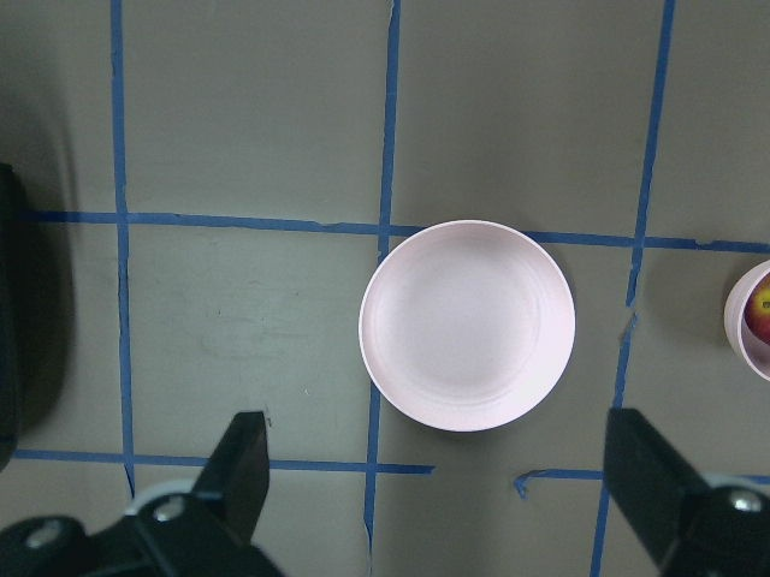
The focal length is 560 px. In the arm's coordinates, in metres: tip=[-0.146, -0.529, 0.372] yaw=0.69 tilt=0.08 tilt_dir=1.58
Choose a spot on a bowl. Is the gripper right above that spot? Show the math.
Bowl: pixel (466, 319)
Where the gripper would land: (398, 271)
Gap right in the picture ≈ 0.064 m
Gap up in the picture ≈ -0.048 m
Picture right, in the arm's axes = (cos(yaw), sin(yaw)) = (cos(0.69), sin(0.69)) = (0.771, 0.637)
Picture up, in the arm's axes = (-sin(yaw), cos(yaw)) = (-0.637, 0.771)
Move = gap right · picture right + gap up · picture up = 0.064 · (0.771, 0.637) + (-0.048) · (-0.637, 0.771) = (0.080, 0.004) m
Goal = tip + move = (-0.146, -0.529) + (0.080, 0.004) = (-0.066, -0.525) m
Distance to move = √(0.080² + 0.004²) = 0.080 m
Lined up (within 0.02 m)? 0.080 ≥ 0.02, so no
